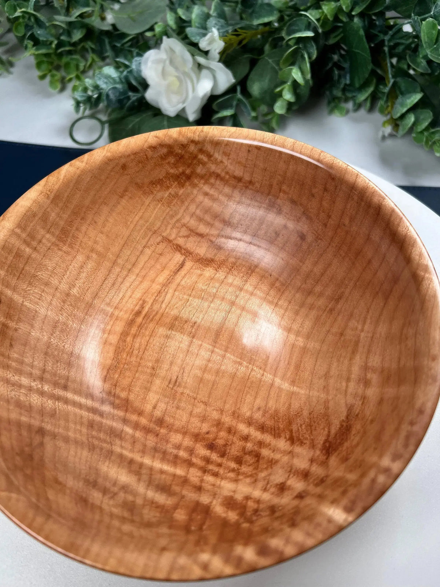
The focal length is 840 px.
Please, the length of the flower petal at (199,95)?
3.5 centimetres
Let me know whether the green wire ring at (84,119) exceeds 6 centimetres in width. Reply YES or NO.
NO
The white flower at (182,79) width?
5.4 centimetres
